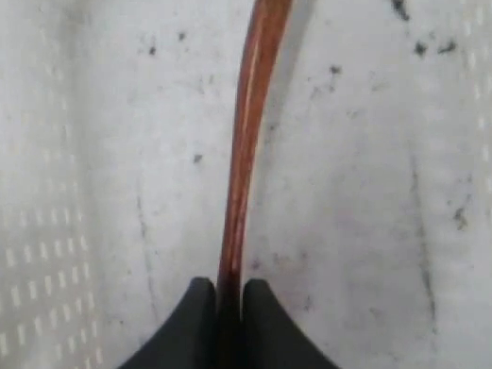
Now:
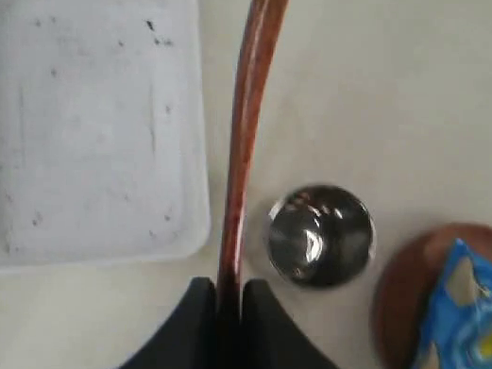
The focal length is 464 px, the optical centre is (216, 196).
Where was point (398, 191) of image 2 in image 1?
out of view
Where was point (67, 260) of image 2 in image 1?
out of view
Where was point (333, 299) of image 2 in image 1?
out of view
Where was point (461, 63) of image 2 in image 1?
out of view
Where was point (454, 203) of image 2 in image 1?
out of view
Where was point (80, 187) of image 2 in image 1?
out of view
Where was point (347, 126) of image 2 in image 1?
out of view
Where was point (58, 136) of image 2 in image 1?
hidden
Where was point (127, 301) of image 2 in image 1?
out of view
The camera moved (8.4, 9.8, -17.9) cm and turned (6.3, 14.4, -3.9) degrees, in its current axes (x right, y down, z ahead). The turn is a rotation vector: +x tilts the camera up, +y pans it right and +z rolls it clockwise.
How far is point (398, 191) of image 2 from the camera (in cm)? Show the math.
Match in image 1: out of view, so can't triangulate
Depth: about 36.3 cm
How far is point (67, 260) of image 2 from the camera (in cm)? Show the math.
Match in image 1: out of view, so can't triangulate
Depth: about 32.7 cm
